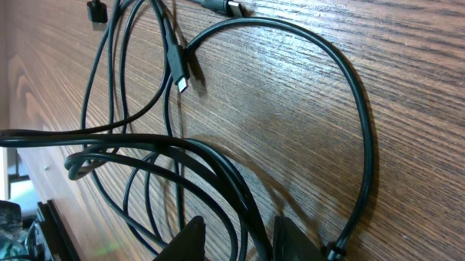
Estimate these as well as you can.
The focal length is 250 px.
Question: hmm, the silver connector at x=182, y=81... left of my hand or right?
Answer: left

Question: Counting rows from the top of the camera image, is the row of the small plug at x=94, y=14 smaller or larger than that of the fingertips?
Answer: smaller

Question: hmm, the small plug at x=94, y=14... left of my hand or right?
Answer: left

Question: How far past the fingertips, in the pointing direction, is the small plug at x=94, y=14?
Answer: 177 mm

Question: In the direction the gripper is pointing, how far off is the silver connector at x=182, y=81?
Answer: 79 mm

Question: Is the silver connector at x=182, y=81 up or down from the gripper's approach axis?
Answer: up

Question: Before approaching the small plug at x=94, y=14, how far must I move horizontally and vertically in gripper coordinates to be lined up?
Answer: left: 136 mm, then up: 79 mm

